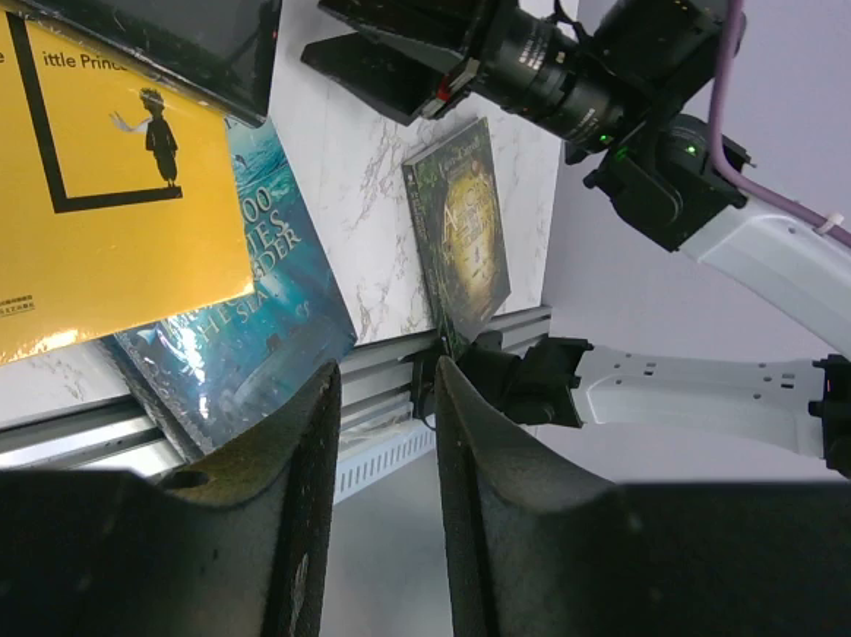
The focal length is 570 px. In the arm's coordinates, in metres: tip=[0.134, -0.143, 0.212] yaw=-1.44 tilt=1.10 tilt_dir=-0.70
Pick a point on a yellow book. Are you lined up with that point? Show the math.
Yellow book: at (79, 219)
Spot straight below the gripper: (72, 283)
Offset right in the image ≈ 0.008 m
Offset up in the image ≈ 0.026 m
Image right, in the arm's axes = (cos(yaw), sin(yaw)) = (cos(-1.44), sin(-1.44)) = (0.130, -0.991)
Image up, in the arm's axes = (-sin(yaw), cos(yaw)) = (0.991, 0.130)
Move = offset right × image right + offset up × image up = 0.008 × (0.130, -0.991) + 0.026 × (0.991, 0.130) = (0.027, -0.005) m
Target = tip + move = (0.134, -0.143) + (0.027, -0.005) = (0.161, -0.148) m
Length of the move = √(0.027² + (-0.005)²) = 0.027 m
Lined up (within 0.02 m)? 0.027 ≥ 0.02, so no
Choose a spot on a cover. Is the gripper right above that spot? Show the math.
Cover: at (449, 180)
Spot straight below the gripper: (72, 283)
Offset right in the image ≈ 0.375 m
Offset up in the image ≈ 0.026 m
Image right, in the arm's axes = (cos(yaw), sin(yaw)) = (cos(-1.44), sin(-1.44)) = (0.130, -0.991)
Image up, in the arm's axes = (-sin(yaw), cos(yaw)) = (0.991, 0.130)
Move = offset right × image right + offset up × image up = 0.375 × (0.130, -0.991) + 0.026 × (0.991, 0.130) = (0.075, -0.368) m
Target = tip + move = (0.134, -0.143) + (0.075, -0.368) = (0.209, -0.511) m
Length of the move = √(0.075² + (-0.368)²) = 0.376 m
Lined up (within 0.02 m)? 0.376 ≥ 0.02, so no
